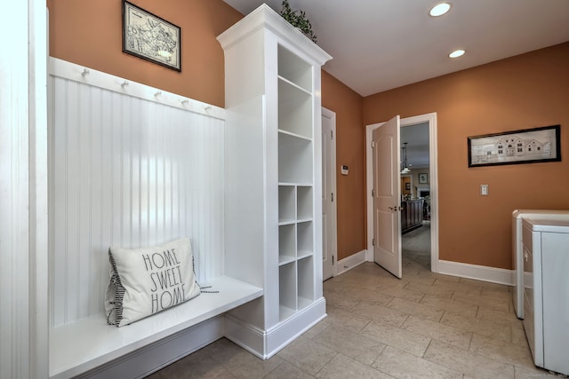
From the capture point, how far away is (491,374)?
1.45 meters

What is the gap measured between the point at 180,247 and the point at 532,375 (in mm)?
2180

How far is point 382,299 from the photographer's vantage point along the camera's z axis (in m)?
2.46

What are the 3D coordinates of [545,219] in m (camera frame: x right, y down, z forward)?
(1.84, 0.21, 1.76)

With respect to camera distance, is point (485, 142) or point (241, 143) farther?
point (485, 142)

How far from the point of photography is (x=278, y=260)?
181 centimetres

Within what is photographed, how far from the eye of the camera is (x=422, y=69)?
3.07 meters

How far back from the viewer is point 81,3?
1287 mm

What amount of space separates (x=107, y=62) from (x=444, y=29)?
2.76 meters

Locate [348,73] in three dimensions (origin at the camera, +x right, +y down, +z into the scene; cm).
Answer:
(81, -147, 316)

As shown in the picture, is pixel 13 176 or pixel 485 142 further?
pixel 485 142

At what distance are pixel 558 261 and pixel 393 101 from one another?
2.77 m

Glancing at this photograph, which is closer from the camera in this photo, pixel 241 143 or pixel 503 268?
pixel 241 143

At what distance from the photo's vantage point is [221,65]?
1.93m

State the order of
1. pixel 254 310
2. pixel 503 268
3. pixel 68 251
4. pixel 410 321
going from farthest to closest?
1. pixel 503 268
2. pixel 410 321
3. pixel 254 310
4. pixel 68 251

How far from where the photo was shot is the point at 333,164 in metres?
3.14

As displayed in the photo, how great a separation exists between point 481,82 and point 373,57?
136 cm

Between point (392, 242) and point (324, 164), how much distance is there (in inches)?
52.1

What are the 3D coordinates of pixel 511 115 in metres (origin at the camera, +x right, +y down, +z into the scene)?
(2.54, -0.82, 2.79)

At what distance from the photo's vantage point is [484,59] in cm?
285

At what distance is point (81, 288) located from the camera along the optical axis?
1250mm

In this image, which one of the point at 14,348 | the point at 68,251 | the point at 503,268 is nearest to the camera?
the point at 14,348

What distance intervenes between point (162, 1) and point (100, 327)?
1.90 m
